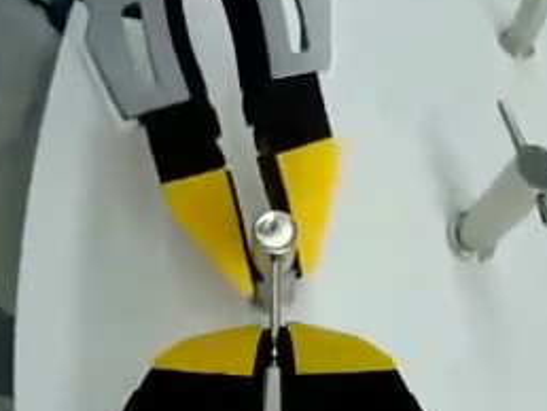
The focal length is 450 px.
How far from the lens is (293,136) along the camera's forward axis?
14.0 cm

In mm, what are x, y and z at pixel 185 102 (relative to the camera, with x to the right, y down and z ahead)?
(-26, -30, 127)

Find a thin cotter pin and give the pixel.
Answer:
[278, 295]

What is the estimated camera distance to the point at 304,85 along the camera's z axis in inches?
5.37

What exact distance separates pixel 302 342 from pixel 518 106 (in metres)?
0.201

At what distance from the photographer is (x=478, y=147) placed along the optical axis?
8.57 inches

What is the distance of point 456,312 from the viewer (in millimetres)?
180

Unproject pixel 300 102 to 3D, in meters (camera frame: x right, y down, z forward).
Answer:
(0.008, -0.032, 0.138)

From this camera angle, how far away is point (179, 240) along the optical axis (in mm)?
194

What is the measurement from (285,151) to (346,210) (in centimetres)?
7.1

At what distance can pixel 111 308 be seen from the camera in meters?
0.179

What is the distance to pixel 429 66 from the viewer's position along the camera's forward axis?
0.243 m

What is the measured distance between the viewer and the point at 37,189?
202 millimetres

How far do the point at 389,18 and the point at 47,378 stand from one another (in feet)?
0.898

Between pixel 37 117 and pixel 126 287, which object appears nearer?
pixel 126 287

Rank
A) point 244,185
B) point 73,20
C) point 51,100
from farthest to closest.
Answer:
point 73,20
point 51,100
point 244,185

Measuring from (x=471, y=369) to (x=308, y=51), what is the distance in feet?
0.470

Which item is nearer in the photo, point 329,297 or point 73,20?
point 329,297
